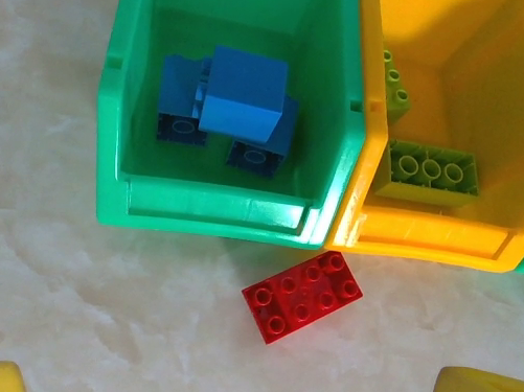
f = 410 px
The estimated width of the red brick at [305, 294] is 3.1 cm.
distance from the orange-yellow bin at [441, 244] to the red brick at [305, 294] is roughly 8.3 cm
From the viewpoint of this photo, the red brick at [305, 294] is 22.6 cm away.
